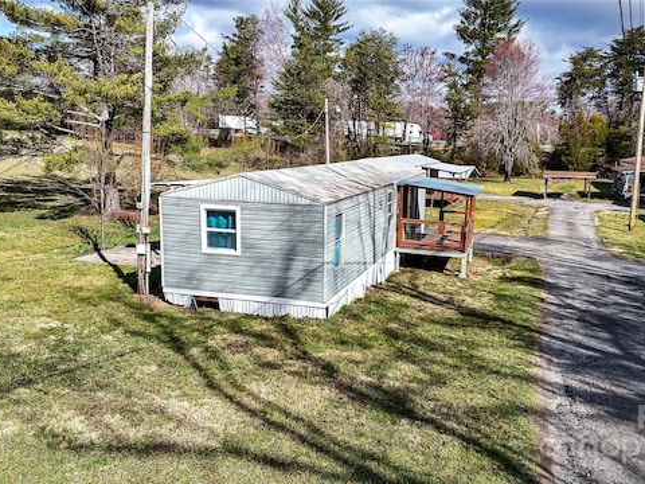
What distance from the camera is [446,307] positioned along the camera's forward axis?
501 inches

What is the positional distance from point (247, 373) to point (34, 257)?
1055cm

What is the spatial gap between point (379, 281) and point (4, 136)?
1566 centimetres

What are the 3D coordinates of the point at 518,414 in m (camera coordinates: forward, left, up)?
(7.55, -2.70, -2.38)

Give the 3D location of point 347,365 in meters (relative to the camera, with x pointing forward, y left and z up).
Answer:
(9.18, -0.41, -2.03)

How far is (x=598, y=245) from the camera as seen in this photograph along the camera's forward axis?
20.3 metres

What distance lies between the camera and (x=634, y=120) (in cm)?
4607

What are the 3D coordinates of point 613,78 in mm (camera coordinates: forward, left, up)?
(48777, -26089, 14637)

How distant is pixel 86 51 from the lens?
21.8 m

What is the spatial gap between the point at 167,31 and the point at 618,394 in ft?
63.9

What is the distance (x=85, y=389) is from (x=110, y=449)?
5.91ft

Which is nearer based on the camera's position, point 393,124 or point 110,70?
point 110,70

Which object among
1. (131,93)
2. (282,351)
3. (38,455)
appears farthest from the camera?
(131,93)

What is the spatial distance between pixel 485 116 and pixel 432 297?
105ft

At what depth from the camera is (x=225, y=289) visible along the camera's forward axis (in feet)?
38.4

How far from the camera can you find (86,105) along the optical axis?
67.9ft

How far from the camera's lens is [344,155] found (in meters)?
41.1

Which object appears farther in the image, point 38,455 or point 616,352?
point 616,352

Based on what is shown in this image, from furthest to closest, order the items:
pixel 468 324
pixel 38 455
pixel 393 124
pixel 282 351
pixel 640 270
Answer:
1. pixel 393 124
2. pixel 640 270
3. pixel 468 324
4. pixel 282 351
5. pixel 38 455

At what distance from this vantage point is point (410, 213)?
1847 cm

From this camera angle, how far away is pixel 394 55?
44757 mm

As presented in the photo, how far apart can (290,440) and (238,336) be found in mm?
3801

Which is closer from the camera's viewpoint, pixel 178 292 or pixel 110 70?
pixel 178 292
